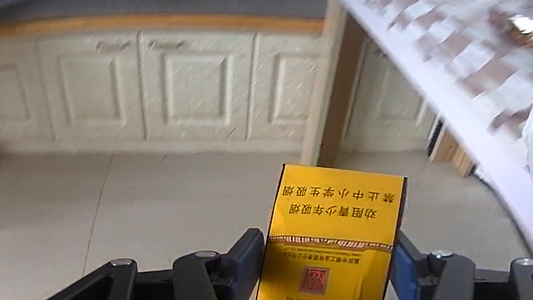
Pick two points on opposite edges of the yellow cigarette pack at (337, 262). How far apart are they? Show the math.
Real size ≈ 4.4 cm
Opposite edges: (265, 247), (388, 273)
Size in the image = √((388 − 265)² + (273 − 247)²) = 126 px
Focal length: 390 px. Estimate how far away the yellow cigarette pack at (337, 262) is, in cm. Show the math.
Distance from the camera = focal length × real size ÷ size in the image = 390 × 4.4 ÷ 126 = 13.6 cm
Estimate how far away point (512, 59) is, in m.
0.363
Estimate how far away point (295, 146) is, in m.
1.356
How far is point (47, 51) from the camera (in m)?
0.916
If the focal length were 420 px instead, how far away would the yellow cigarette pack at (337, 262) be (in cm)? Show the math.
Distance from the camera = focal length × real size ÷ size in the image = 420 × 4.4 ÷ 126 = 14.7 cm
